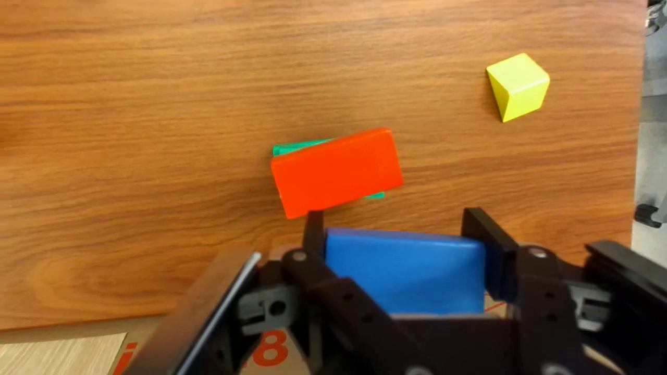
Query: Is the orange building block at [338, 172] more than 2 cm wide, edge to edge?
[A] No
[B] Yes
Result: B
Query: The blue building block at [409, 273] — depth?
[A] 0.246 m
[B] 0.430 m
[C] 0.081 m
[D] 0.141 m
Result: D
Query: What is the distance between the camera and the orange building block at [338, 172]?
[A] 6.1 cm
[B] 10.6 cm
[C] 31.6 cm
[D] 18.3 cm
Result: D
